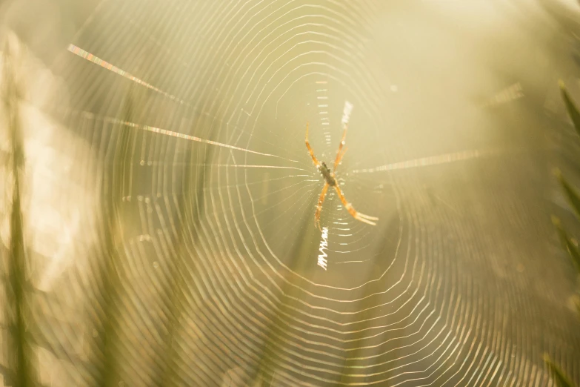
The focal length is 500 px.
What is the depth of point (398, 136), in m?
0.13
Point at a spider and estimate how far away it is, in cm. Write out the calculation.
Pixel: (334, 184)
Opposite edges: (307, 122), (356, 219)
Apparent size = √((356 − 307)² + (219 − 122)²) = 109 px
Actual size ≈ 2.9 cm
Distance = focal length × actual size ÷ apparent size = 500 × 2.9 ÷ 109 = 13.3 cm
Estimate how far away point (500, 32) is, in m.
0.12
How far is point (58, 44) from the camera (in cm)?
9.5
